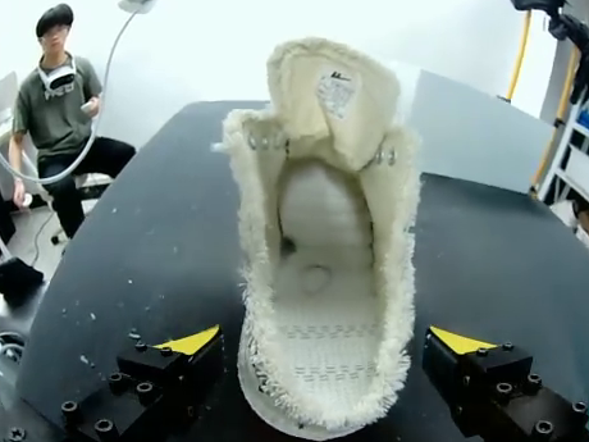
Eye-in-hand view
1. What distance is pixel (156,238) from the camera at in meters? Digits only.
0.197
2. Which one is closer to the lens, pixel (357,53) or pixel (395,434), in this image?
pixel (395,434)
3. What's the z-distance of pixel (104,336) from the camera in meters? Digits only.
0.123
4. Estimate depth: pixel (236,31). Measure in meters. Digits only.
1.204
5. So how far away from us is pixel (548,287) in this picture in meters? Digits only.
0.173
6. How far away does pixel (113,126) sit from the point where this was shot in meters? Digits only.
1.430
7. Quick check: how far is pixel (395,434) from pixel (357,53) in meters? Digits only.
0.209
